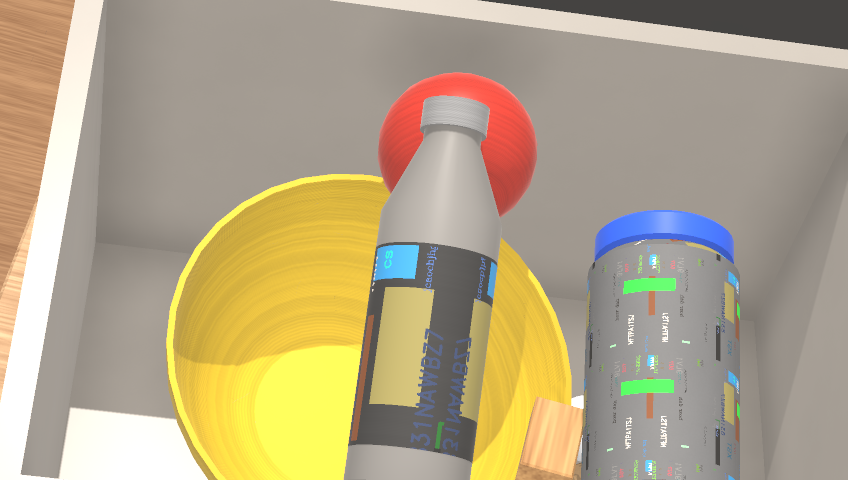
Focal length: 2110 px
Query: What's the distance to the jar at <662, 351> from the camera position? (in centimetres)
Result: 94.7 cm.
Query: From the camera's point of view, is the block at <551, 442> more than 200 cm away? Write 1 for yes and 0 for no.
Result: 0
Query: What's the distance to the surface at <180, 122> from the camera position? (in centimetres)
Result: 108.3 cm.
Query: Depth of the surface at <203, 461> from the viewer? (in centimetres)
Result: 93.6 cm.
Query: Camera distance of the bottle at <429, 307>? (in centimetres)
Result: 90.4 cm.
